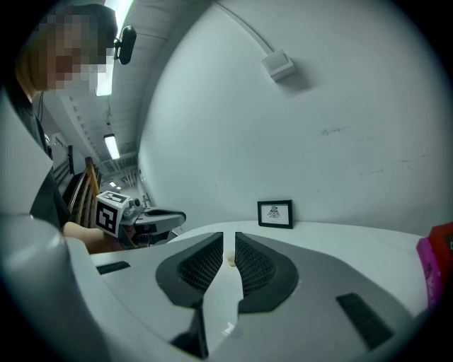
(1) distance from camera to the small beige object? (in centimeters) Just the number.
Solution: 29.8
